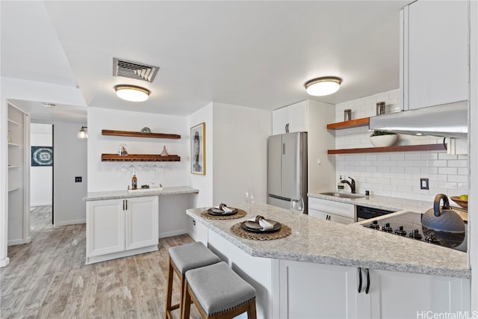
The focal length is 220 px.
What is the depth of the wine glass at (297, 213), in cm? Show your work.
Edge pixels: (297, 199), (297, 234)
Actual span: about 22.9 cm
Span in pixels = 234 - 199 = 35 px
Distance from the camera = focal length * actual span / span in pixels = 220 * 22.9 / 35 = 143.9 cm
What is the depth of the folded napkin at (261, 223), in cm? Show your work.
Edge pixels: (253, 217), (272, 228)
Actual span: about 14.5 cm
Span in pixels = sqrt((272 - 253)^2 + (228 - 217)^2) = 22 px
Distance from the camera = focal length * actual span / span in pixels = 220 * 14.5 / 22 = 145.0 cm
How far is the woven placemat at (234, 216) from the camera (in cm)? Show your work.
Edge pixels: (201, 215), (246, 214)
Actual span: about 37.1 cm
Span in pixels = sqrt((246 - 201)^2 + (215 - 214)^2) = 45 px
Distance from the camera = focal length * actual span / span in pixels = 220 * 37.1 / 45 = 181.4 cm
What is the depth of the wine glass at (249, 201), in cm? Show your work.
Edge pixels: (250, 189), (250, 214)
Actual span: about 20.4 cm
Span in pixels = 214 - 189 = 25 px
Distance from the camera = focal length * actual span / span in pixels = 220 * 20.4 / 25 = 179.5 cm
